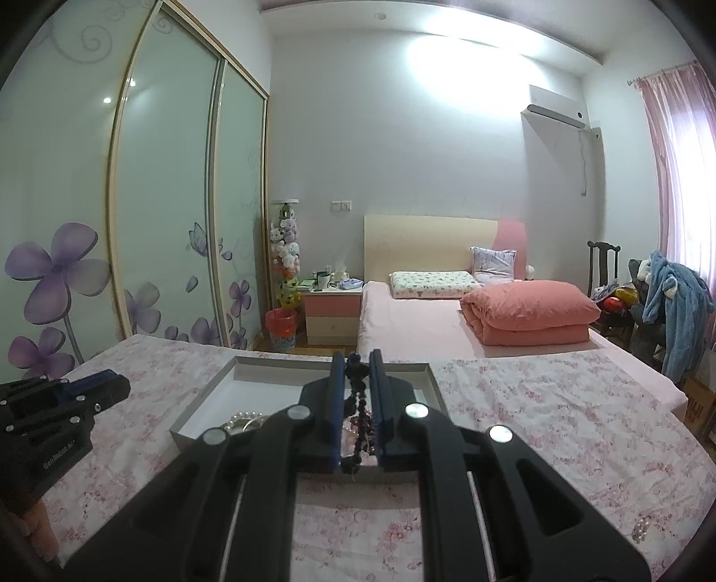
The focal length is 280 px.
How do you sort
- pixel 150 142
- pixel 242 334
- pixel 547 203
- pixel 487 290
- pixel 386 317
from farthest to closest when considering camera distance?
pixel 547 203 > pixel 242 334 > pixel 386 317 > pixel 487 290 > pixel 150 142

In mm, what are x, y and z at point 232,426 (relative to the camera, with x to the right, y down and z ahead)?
(-155, 167, 289)

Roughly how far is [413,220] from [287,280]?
117.8cm

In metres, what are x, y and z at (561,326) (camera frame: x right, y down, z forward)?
(1.012, 0.170, 1.078)

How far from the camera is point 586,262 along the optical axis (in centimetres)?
222.0

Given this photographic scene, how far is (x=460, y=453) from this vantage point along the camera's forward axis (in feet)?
0.196

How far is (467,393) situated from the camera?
15.12 inches

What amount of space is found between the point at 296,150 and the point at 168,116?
138.4 cm

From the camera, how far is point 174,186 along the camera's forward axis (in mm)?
1131

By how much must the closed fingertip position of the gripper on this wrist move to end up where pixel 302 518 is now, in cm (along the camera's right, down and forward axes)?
(-5.2, 17.5, 5.9)

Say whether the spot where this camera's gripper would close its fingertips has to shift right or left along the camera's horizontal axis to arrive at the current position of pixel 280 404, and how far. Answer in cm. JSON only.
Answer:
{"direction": "left", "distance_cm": 11.2}

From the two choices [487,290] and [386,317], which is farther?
[386,317]

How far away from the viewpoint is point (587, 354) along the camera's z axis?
1.455ft

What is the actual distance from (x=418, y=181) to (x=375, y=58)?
4.466 ft

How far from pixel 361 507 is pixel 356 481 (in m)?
0.031

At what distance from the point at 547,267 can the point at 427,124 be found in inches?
71.23

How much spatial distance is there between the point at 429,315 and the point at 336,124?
182.4 cm

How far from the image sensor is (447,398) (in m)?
0.379

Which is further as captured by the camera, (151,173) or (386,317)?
(386,317)

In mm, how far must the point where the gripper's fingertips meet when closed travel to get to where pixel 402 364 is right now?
315

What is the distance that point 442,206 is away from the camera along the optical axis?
7.353 feet

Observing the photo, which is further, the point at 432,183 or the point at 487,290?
the point at 432,183

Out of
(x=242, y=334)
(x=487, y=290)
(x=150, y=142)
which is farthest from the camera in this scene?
(x=242, y=334)

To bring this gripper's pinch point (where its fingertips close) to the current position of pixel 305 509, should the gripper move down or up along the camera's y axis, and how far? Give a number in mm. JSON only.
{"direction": "down", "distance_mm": 172}

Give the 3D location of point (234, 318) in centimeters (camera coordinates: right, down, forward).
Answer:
(-87.5, 19.1, 183.1)

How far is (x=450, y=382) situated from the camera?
1.380 ft

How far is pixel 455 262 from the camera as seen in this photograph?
2258 mm
